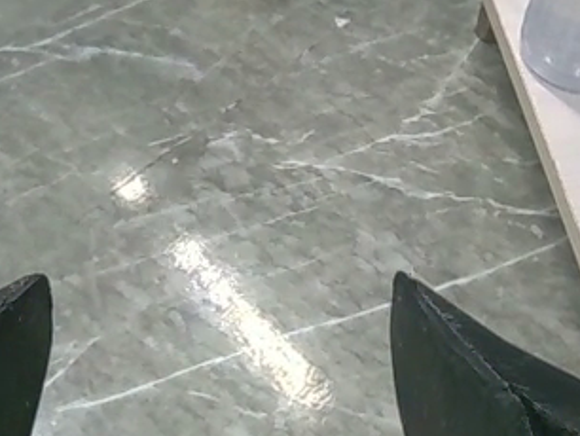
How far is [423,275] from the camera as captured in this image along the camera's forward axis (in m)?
0.445

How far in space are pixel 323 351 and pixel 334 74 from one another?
0.196 meters

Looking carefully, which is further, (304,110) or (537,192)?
(304,110)

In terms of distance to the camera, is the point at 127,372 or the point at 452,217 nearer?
the point at 127,372

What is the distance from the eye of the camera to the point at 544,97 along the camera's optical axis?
42.0 centimetres

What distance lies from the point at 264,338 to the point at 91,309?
4.22 inches

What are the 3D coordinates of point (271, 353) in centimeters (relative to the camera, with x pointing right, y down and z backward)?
(-1.1, 7.7, -42.9)

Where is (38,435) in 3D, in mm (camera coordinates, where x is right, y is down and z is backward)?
(-142, 123, -415)

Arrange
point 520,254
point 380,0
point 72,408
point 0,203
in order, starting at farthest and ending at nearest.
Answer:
point 380,0 > point 0,203 > point 520,254 > point 72,408

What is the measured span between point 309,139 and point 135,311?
0.159m

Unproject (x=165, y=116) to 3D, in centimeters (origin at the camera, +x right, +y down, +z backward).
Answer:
(-8.6, -7.0, -51.0)

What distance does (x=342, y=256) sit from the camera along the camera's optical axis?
454 millimetres

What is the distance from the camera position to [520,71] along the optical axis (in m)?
0.432

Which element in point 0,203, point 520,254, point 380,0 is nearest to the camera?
point 520,254

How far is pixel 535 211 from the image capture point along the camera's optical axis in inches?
18.12

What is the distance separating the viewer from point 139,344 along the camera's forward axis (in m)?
0.437

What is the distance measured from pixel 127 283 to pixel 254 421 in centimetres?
11.6

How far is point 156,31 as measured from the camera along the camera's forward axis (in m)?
0.546

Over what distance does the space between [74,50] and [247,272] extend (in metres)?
0.226

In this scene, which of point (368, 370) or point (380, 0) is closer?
point (368, 370)

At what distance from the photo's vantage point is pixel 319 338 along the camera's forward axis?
1.416 ft

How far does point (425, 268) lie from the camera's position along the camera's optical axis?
0.448 m

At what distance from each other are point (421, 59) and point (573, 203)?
0.173 metres
